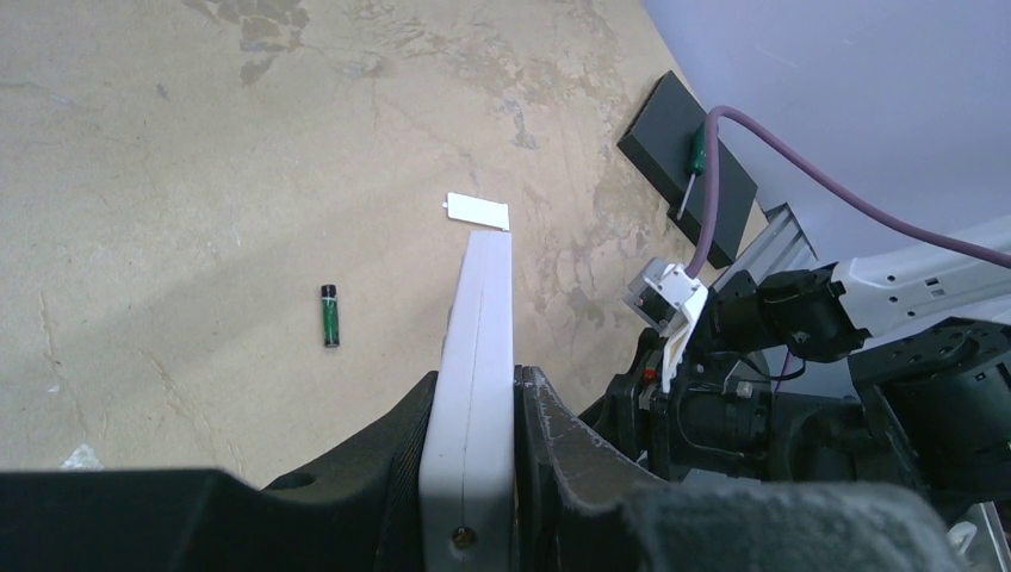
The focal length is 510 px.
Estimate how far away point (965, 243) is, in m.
0.39
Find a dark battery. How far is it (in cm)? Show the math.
Pixel: (329, 316)
Endpoints: (328, 285), (332, 347)
Apparent size = sqrt((332 - 328)**2 + (347 - 285)**2) = 62 px
Actual size ~ 4.3 cm
Distance from the camera = focal length * actual size / apparent size = 510 * 4.3 / 62 = 35.4 cm
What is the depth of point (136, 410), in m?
0.28
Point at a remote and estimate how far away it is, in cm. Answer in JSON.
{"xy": [478, 211], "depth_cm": 45.1}
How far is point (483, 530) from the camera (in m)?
0.10
